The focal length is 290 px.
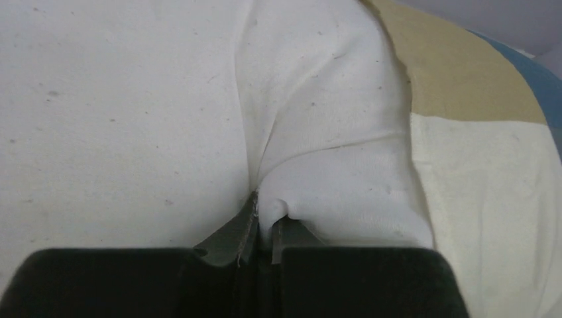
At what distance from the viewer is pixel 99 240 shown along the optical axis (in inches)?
4.49

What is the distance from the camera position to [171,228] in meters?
0.12

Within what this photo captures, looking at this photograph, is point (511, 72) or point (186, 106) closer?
point (186, 106)

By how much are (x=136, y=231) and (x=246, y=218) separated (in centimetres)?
5.0

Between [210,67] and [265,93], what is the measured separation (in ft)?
0.10

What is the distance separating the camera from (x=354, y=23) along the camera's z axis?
0.15 meters

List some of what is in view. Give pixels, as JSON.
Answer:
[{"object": "pillow", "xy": [120, 99]}]

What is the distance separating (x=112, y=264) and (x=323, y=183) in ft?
0.30

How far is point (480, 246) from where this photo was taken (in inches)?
5.09

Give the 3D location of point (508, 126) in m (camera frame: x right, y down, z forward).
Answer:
(0.121, -0.019, 0.153)

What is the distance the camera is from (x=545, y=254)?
0.448 ft

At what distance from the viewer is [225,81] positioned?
0.456 feet

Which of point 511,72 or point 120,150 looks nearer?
point 120,150

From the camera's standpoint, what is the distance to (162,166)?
0.415ft

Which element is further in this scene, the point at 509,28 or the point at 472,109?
the point at 509,28

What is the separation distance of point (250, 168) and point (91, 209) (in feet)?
0.22

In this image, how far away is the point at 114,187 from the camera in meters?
0.12

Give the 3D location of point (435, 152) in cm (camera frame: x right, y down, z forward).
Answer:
(7.1, -0.4, 13.2)
